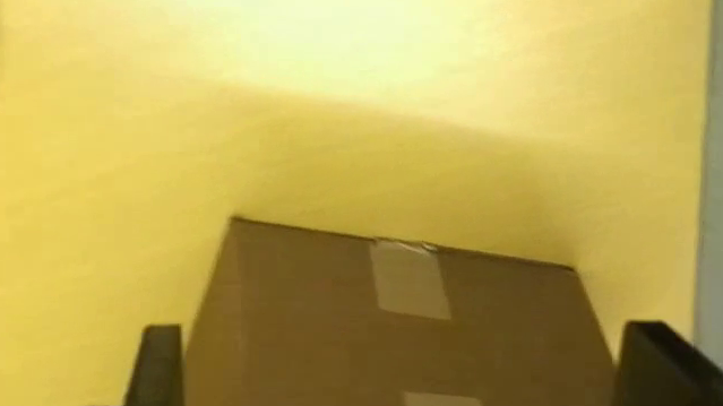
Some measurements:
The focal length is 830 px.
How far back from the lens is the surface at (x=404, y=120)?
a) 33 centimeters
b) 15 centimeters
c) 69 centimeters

c)

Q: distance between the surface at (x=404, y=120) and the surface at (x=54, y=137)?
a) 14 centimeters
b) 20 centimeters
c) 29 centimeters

c)

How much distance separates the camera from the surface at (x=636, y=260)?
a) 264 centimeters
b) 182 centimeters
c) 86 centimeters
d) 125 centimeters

c)

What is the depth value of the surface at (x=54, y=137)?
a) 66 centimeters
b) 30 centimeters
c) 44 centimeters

a)

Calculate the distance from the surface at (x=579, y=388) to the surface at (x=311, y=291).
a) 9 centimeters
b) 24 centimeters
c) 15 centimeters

b)

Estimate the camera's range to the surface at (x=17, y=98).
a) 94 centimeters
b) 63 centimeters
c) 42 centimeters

b)

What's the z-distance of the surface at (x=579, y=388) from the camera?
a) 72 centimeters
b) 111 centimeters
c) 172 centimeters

a)

